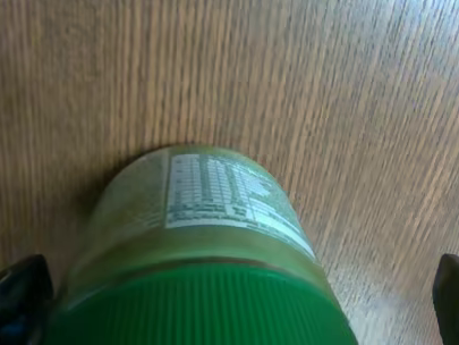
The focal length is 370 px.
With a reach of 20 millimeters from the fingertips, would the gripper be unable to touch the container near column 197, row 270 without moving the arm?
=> yes
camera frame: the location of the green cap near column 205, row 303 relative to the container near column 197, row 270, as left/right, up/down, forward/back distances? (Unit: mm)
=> right: 2, down: 3, back: 6
